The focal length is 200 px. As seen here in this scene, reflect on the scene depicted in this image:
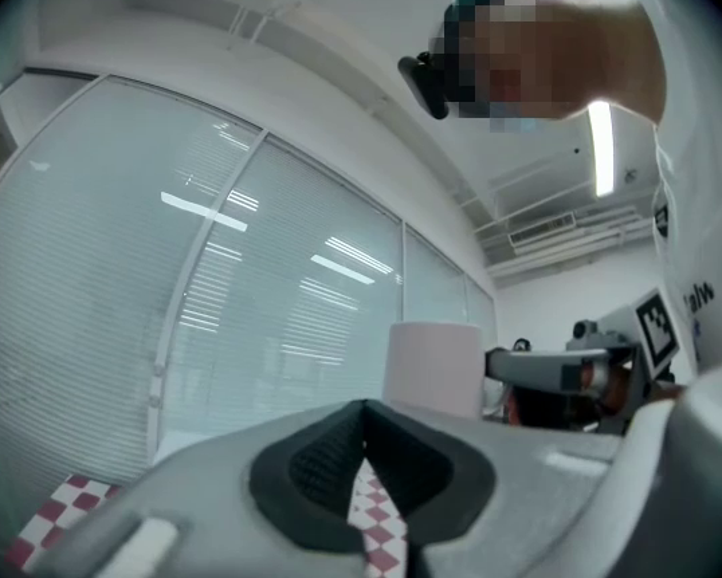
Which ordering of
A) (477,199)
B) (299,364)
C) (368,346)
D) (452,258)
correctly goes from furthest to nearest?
(477,199) → (452,258) → (368,346) → (299,364)

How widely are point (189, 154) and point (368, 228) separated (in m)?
1.104

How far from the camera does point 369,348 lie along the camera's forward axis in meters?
1.101

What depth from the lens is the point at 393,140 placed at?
2055 millimetres

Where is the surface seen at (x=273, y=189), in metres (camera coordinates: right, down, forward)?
(-0.449, -0.523, 0.950)

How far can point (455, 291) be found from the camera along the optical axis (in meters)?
2.045

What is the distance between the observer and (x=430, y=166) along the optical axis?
2.452 metres

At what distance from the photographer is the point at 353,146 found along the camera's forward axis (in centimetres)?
151.1

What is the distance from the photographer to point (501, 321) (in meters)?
2.990

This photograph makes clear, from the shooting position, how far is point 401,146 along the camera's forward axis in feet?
7.031

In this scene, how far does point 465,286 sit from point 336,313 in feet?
6.103

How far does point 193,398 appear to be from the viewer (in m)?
0.505

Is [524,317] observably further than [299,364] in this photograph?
Yes

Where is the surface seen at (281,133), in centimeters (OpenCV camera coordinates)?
(-48.4, -98.7, 105.5)

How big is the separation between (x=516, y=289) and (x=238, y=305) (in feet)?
12.908

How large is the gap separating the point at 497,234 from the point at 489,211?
68.2cm

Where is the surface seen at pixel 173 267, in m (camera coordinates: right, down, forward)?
(-0.665, -0.089, 0.563)

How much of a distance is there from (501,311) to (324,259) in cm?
330.7

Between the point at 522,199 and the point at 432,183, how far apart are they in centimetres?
143.7

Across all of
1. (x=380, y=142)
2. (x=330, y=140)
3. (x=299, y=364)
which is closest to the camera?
(x=299, y=364)

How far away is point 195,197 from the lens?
666 mm

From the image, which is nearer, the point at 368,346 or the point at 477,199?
the point at 368,346

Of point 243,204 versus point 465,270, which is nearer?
point 243,204
